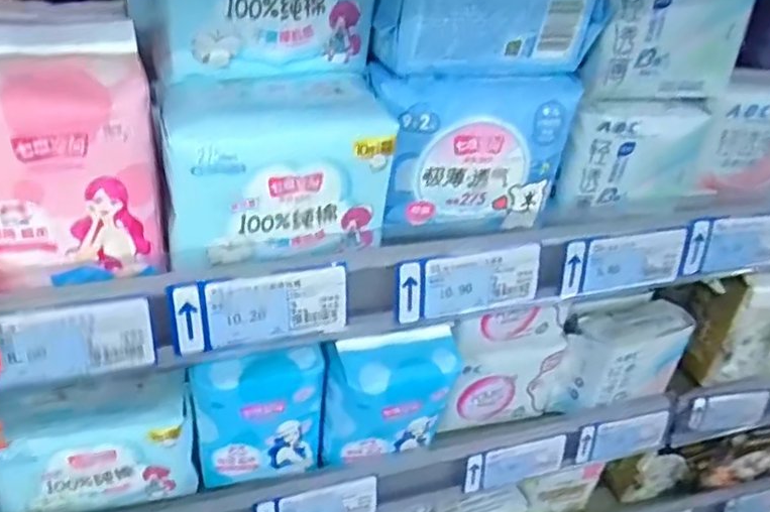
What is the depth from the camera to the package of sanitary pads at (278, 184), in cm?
33.8
